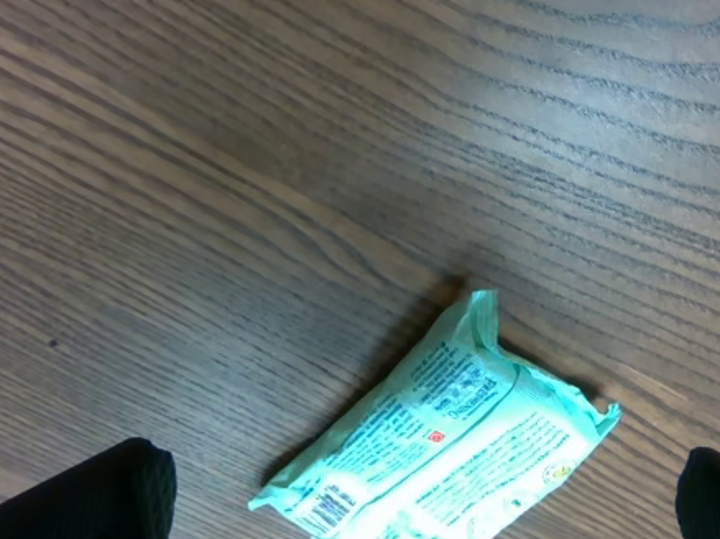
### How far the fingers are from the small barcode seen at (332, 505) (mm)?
119

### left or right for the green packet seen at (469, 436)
right

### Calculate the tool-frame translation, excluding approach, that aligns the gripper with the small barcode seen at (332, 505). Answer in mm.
left 32 / down 90

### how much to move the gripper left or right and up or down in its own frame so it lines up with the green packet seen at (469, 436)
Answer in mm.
right 17 / down 54

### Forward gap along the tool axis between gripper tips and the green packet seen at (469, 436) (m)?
0.068

